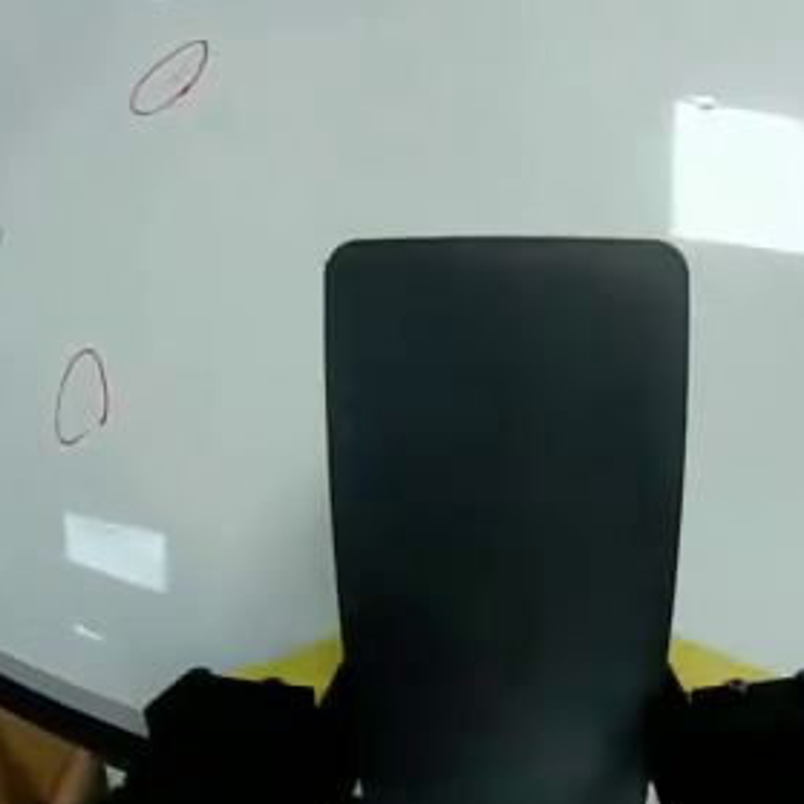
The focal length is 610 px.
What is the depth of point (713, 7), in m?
0.213
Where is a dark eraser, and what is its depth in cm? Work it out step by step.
Position in the image: (508, 528)
Edges: (335, 561), (675, 561)
Span in pixels = 675 - 335 = 340 px
Real span ≈ 4.9 cm
Distance = focal length · real span / span in pixels = 610 · 4.9 / 340 = 8.8 cm
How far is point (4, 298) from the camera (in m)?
0.235
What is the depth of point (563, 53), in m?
0.217
